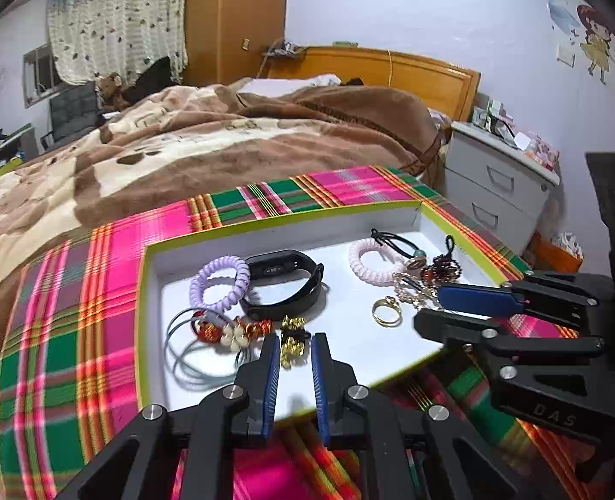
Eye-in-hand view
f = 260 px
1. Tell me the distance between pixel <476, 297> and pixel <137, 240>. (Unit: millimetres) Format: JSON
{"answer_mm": 302}
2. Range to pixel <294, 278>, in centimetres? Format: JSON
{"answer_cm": 21.0}
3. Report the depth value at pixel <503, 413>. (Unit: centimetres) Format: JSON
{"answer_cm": 12.3}
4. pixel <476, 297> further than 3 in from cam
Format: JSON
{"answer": true}
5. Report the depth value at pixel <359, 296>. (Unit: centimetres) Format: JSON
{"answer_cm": 20.1}
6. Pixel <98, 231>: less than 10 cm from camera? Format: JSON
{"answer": false}
